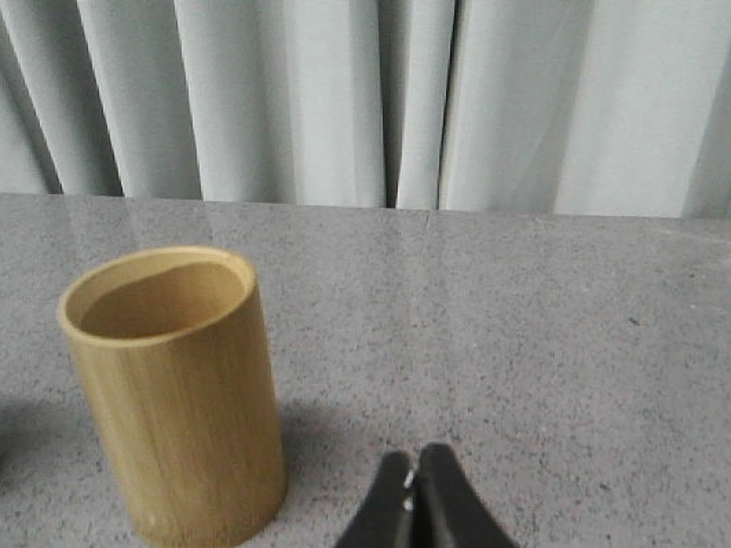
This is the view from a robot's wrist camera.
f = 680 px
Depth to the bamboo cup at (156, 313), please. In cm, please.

~33.0cm

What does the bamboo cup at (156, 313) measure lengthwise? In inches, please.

~5.7in

